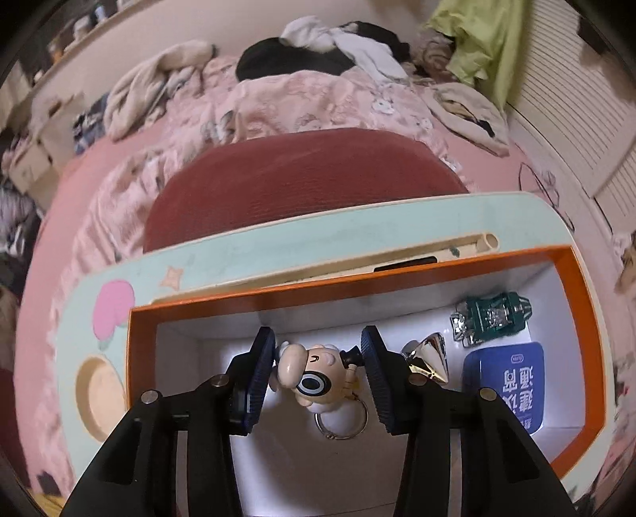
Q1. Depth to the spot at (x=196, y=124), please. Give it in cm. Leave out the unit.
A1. 31.5

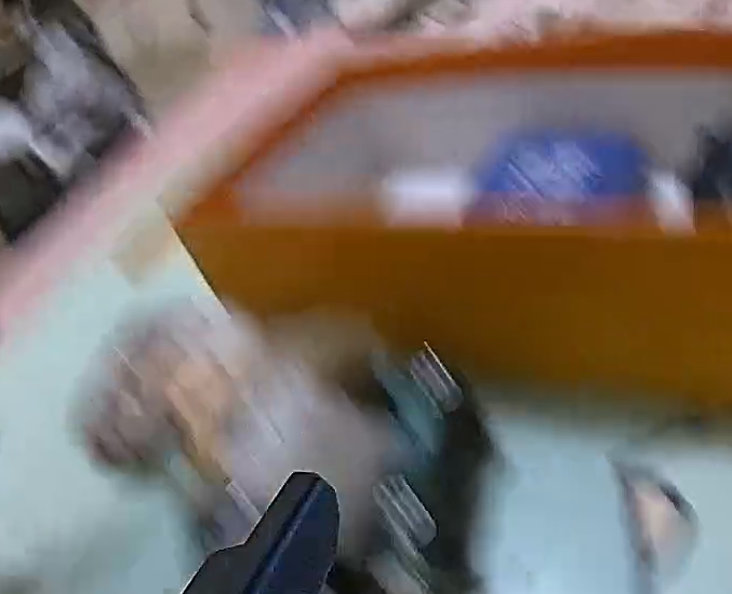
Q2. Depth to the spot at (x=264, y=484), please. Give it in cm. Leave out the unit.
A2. 15.4

